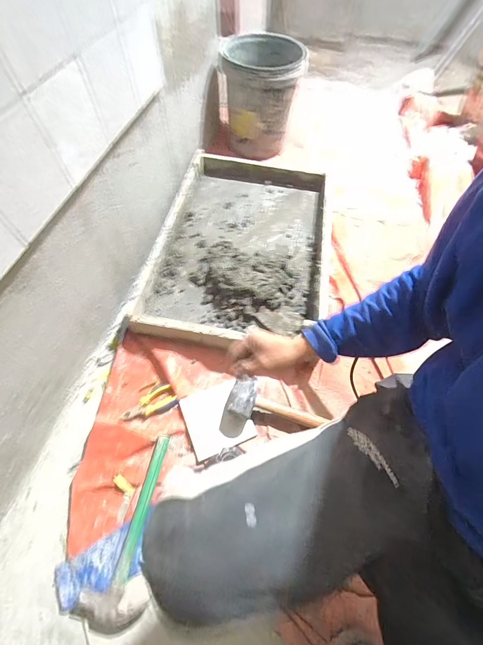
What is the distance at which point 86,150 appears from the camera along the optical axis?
54.3 cm

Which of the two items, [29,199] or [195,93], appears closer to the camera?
[29,199]

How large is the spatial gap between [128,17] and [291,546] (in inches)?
37.05

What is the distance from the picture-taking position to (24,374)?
54.8cm

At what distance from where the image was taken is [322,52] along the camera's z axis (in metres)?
1.692

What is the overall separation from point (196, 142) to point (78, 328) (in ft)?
2.765

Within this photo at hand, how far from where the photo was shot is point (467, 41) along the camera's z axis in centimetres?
125.6

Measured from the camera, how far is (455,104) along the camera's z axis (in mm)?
1414

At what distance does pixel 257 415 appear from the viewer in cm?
71.2

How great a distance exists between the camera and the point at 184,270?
901 millimetres

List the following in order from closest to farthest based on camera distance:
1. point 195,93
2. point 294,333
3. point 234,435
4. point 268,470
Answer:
point 268,470
point 234,435
point 294,333
point 195,93

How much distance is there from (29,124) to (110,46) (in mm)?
283

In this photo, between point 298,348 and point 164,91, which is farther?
point 164,91

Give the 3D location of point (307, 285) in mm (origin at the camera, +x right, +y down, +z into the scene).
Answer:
(206, -114, 882)

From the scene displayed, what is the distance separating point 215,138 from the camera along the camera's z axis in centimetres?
121.8

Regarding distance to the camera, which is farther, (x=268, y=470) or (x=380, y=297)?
(x=380, y=297)

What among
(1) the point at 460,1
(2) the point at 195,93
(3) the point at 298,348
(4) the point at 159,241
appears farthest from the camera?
(1) the point at 460,1

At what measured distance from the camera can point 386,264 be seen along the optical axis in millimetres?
975

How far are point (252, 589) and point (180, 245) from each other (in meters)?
0.893

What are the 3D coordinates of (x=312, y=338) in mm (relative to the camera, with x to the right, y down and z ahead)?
(109, 25, 435)

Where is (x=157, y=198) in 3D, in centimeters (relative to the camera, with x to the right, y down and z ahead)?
(-26.5, -38.9, 88.8)

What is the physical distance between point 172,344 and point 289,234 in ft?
1.829

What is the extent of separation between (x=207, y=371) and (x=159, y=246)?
401 mm
